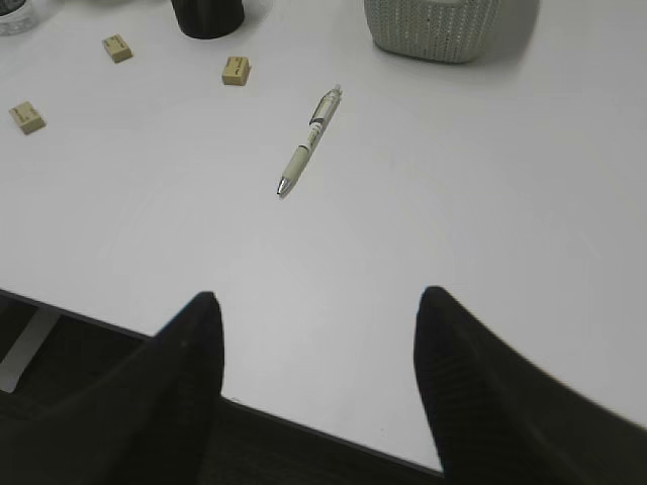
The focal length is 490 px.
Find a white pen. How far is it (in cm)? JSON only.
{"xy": [329, 103], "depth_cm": 47.6}
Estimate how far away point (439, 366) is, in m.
0.101
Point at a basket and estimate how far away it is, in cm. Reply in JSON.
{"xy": [446, 30], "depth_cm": 46.5}
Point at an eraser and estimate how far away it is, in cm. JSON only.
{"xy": [27, 118], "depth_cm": 47.9}
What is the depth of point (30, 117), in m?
0.480
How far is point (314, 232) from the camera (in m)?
0.395
